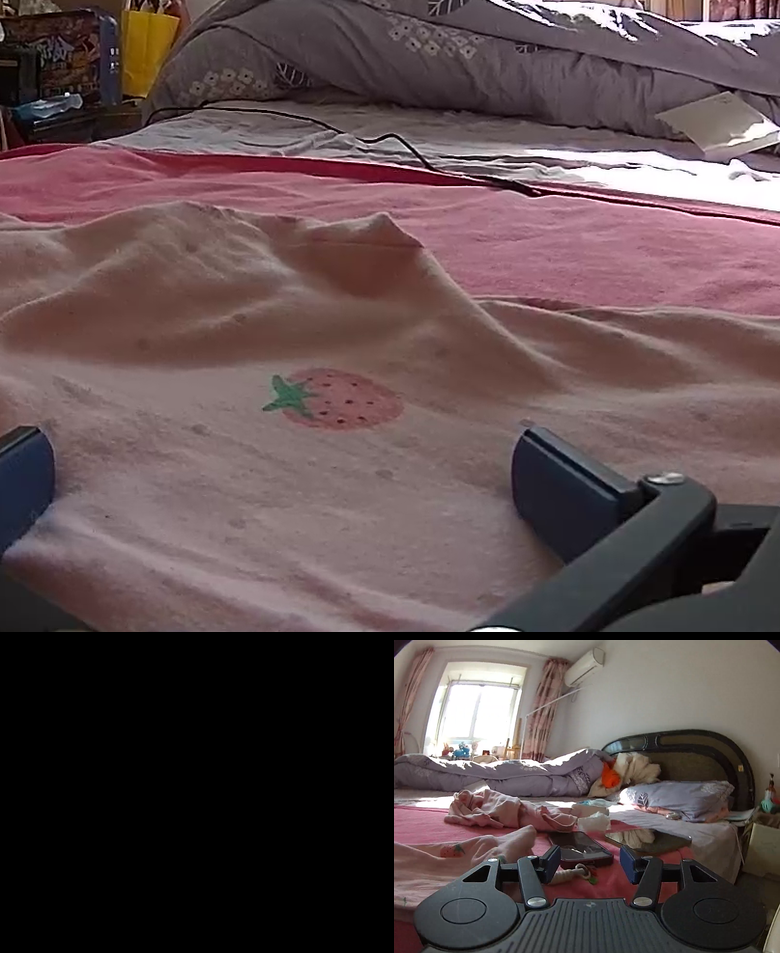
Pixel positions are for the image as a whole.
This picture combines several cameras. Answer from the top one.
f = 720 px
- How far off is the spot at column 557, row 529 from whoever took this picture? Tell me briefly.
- Maybe 12.7 centimeters.
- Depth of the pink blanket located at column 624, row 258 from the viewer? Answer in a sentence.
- Its depth is about 37.6 centimeters.
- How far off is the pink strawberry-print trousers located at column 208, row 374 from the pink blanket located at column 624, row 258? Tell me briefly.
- About 26.0 centimeters.
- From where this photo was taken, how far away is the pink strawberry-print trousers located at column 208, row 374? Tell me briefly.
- 18.9 centimeters, roughly.
